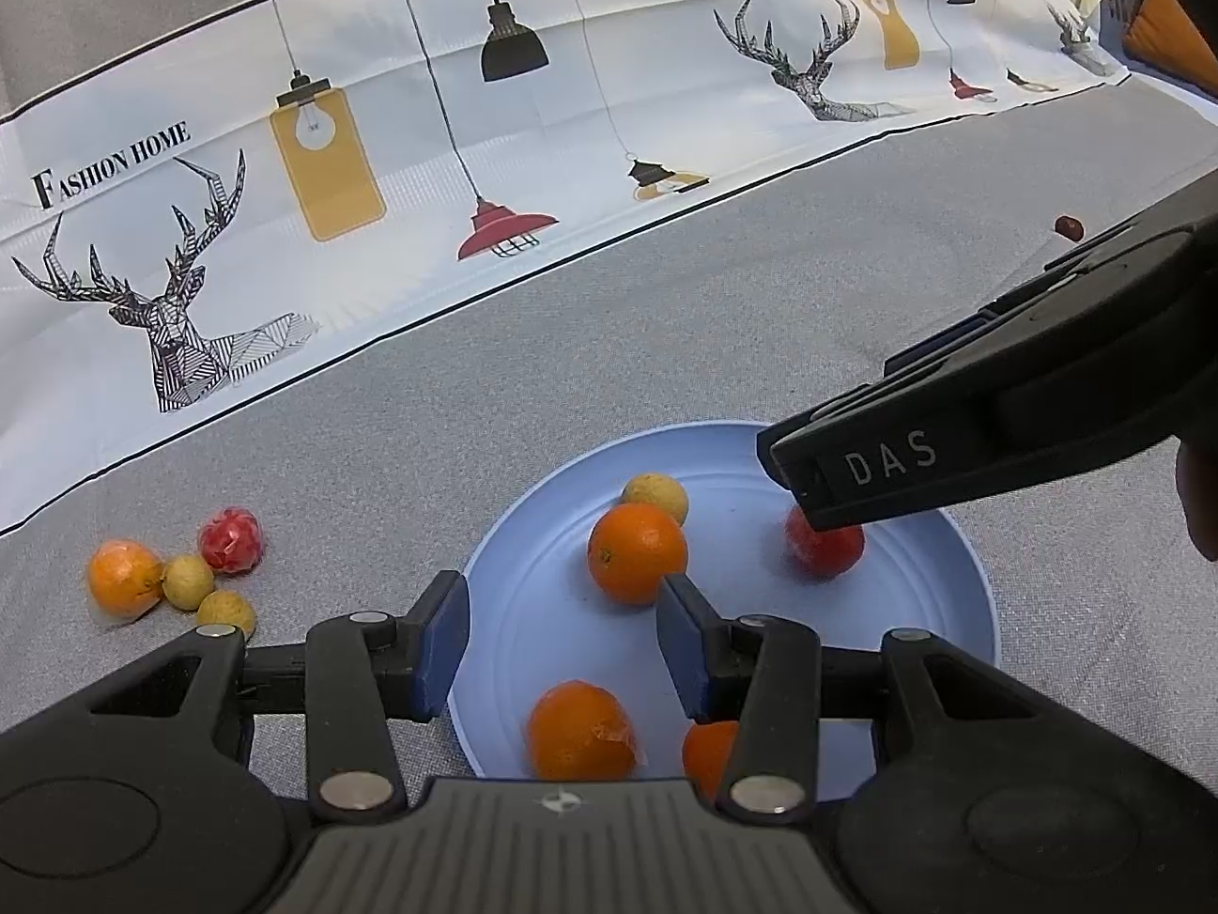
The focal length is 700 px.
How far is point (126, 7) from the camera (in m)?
0.373
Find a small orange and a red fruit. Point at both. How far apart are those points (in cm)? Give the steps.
Small orange: pixel (636, 544), depth ≈ 25.4 cm
Red fruit: pixel (829, 552), depth ≈ 24.9 cm
Offset across the image ≈ 7.4 cm
Depth offset = 25.4 - 24.9 = 0.5 cm
Total distance = √(offset across the image² + depth offset²) = √(7.4² + 0.5²) = 7.4 cm
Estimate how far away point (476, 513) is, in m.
0.318
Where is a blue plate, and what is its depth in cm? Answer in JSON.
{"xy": [542, 624], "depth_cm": 26.4}
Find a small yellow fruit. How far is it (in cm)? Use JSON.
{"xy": [188, 573], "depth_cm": 28.2}
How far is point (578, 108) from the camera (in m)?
0.545
